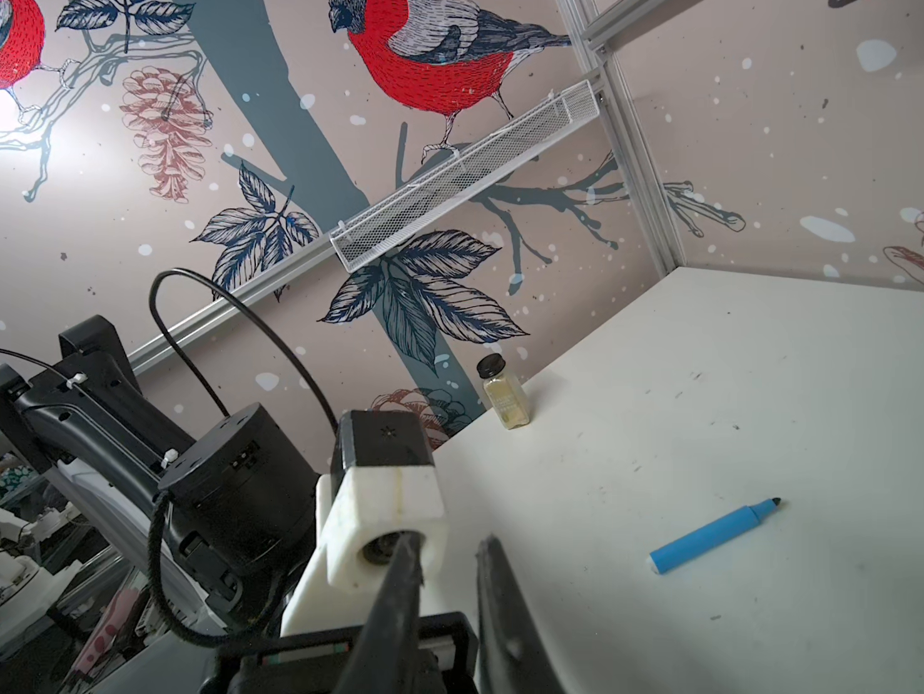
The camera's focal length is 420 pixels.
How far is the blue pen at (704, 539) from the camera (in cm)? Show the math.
Actual size ≈ 12.1 cm
Opposite edges: (652, 566), (781, 500)
Size in the image = √((781 − 652)² + (566 − 500)²) = 145 px
Depth = focal length × actual size ÷ size in the image = 420 × 12.1 ÷ 145 = 35.0 cm
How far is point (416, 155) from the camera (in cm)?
69.6
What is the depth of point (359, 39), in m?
0.644
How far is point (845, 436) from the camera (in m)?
0.384
